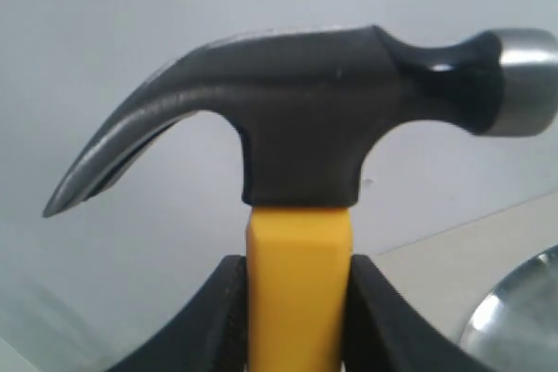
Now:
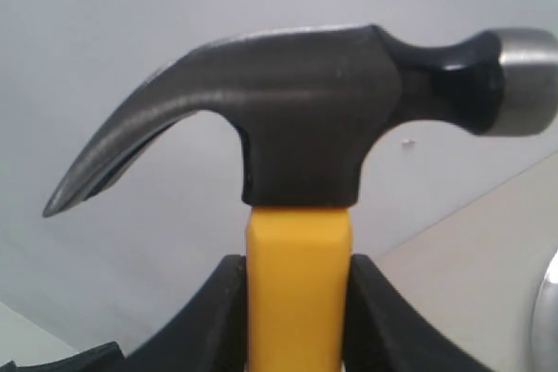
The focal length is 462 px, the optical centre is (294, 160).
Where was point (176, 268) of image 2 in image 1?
[115, 256]
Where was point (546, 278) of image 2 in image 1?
[470, 323]
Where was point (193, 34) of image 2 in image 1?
[193, 40]
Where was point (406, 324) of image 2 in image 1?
on the gripper
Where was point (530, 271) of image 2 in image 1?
[456, 315]
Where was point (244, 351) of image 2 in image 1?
on the gripper
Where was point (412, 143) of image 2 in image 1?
[371, 182]
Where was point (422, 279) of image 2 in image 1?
hidden
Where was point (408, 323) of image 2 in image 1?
on the gripper
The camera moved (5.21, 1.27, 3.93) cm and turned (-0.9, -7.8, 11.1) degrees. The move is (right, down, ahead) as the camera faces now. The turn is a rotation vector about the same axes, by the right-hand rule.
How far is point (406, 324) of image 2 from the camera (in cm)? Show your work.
In image 1: it moves with the camera, so can't triangulate
Depth by eye ~ 8.4 cm
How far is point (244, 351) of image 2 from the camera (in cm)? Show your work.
In image 1: it moves with the camera, so can't triangulate
Depth by eye ~ 10.7 cm
